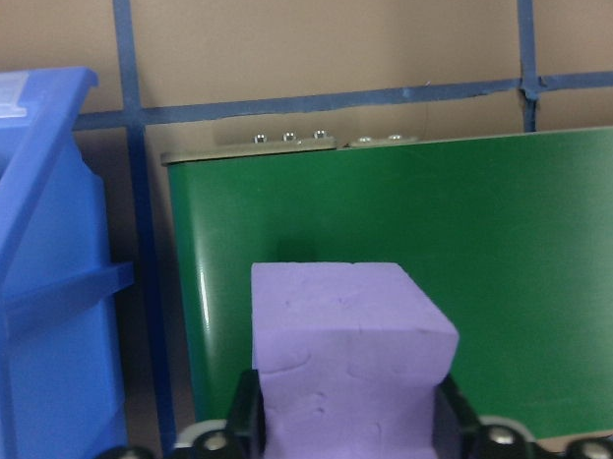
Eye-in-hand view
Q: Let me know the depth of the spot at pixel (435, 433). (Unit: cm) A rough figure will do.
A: around 14 cm
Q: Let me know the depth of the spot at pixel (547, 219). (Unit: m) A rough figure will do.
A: around 0.22 m
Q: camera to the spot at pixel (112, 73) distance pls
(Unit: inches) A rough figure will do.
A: around 11 in
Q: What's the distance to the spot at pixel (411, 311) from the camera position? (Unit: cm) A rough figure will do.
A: around 14 cm
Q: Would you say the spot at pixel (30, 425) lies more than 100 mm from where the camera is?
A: yep
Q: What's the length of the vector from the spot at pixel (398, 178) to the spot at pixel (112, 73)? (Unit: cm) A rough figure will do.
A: around 18 cm
